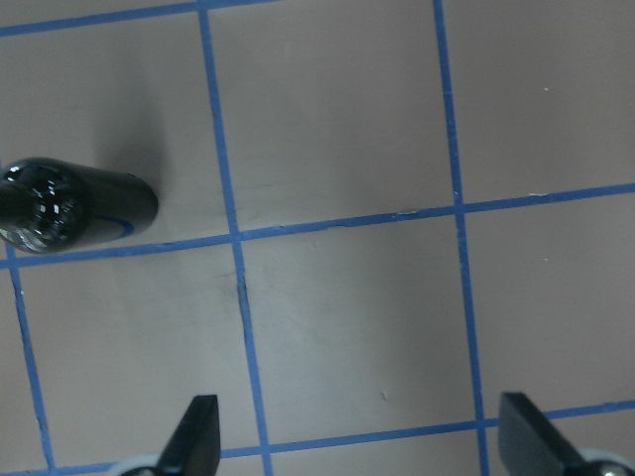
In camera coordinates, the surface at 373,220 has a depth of four hundred eighty-nine millimetres.
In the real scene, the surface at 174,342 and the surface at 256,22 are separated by three hundred fifty millimetres, point to point.
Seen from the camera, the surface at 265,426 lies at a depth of five hundred eight millimetres.
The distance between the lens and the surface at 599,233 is four hundred ninety-one millimetres.
